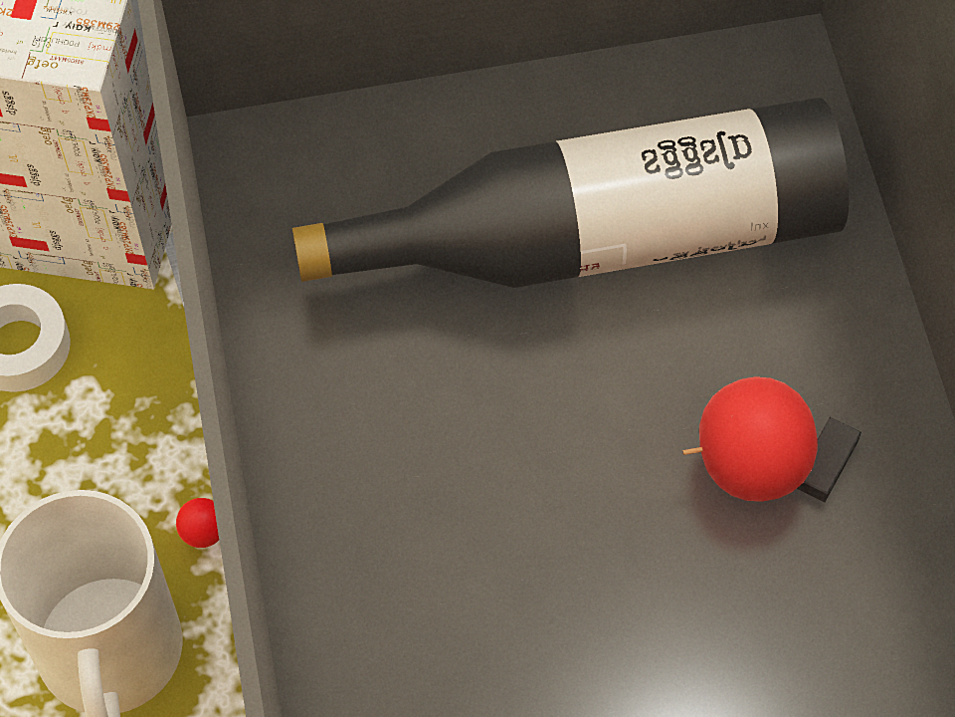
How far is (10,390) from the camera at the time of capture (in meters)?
1.22

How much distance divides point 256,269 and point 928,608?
1.363ft

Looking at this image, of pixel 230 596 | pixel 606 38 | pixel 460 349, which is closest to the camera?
pixel 230 596

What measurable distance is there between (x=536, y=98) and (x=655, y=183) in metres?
0.14

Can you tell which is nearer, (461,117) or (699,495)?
(699,495)

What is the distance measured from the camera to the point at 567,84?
4.311 ft

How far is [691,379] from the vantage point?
1221mm

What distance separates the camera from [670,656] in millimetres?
1145

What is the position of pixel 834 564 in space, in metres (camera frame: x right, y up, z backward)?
(0.188, -0.108, -1.169)

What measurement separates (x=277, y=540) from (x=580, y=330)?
8.15 inches

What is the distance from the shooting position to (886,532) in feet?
3.86

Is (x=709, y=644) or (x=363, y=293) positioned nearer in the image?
(x=709, y=644)

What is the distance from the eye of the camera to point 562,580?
3.824ft

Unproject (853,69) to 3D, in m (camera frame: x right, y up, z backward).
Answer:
(0.218, 0.168, -1.288)

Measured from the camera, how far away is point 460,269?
1.21m

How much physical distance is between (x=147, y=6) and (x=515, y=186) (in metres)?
0.23

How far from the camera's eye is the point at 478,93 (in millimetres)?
1311

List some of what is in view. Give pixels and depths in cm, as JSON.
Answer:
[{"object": "block", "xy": [830, 458], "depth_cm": 118.4}, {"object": "ball", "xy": [198, 523], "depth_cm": 115.8}]
